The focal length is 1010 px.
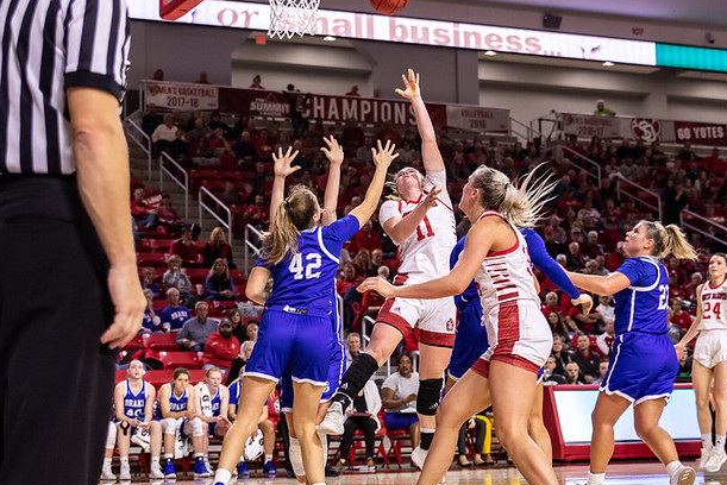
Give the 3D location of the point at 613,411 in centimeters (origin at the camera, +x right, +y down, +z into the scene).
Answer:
(180, 122, 728)

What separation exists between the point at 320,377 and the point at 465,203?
145 centimetres

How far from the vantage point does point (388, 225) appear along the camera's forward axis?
7.25 m

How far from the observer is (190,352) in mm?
14186

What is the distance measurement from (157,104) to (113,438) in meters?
12.2

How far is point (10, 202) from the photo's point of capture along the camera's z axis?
2332 millimetres

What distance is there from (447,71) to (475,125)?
1.79 metres

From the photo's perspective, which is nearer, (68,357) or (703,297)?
(68,357)

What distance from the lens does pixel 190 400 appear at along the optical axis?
12.4 meters

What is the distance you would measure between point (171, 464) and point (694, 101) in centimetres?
2567

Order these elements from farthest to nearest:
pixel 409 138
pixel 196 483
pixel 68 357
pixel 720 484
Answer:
pixel 409 138 > pixel 196 483 > pixel 720 484 > pixel 68 357

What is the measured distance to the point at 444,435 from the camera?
5.61m

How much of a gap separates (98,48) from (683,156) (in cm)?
2635

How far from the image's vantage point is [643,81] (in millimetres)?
32337

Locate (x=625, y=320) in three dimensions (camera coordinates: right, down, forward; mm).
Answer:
(1960, 584, 7566)

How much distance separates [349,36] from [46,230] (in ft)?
70.5

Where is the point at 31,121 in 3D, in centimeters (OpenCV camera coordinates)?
(-77, -28, 237)

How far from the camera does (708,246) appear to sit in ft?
76.4

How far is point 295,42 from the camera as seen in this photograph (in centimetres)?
2874

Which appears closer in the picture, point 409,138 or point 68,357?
point 68,357

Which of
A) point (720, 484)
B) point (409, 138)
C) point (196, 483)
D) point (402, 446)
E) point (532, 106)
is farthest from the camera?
point (532, 106)

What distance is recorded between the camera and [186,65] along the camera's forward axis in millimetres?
24707
